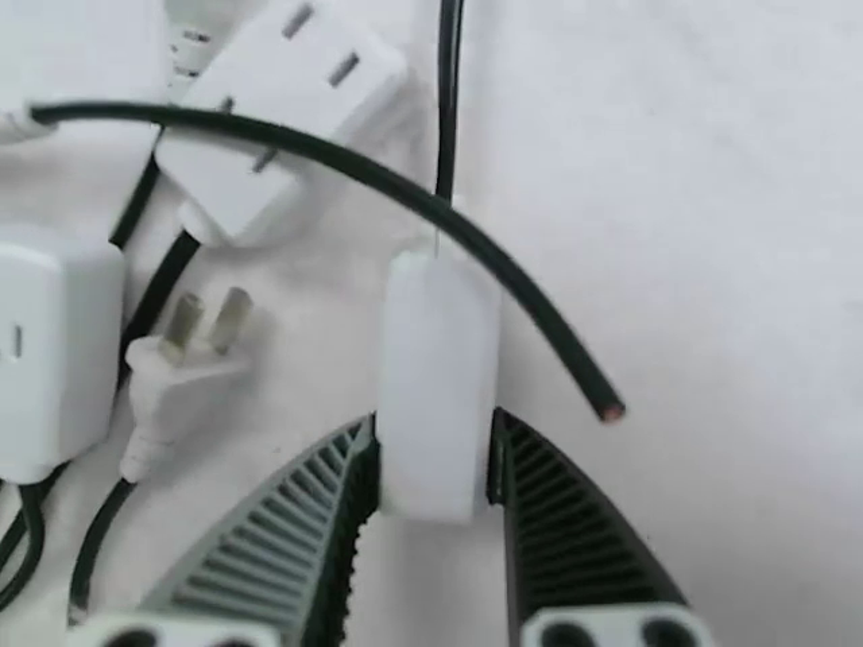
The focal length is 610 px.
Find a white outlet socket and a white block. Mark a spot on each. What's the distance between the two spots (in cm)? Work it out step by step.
White outlet socket: at (434, 378), depth ≈ 11.5 cm
White block: at (55, 351), depth ≈ 13.2 cm
Difference across the image ≈ 8.1 cm
Depth difference = 13.2 − 11.5 = 1.7 cm
Straight-line distance = √(difference across the image² + depth difference²) = √(8.1² + 1.7²) = 8.3 cm
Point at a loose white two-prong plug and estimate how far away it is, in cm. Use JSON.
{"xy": [182, 361], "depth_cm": 13.1}
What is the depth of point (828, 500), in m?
0.128
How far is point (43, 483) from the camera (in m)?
0.154
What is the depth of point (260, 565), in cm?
8.9
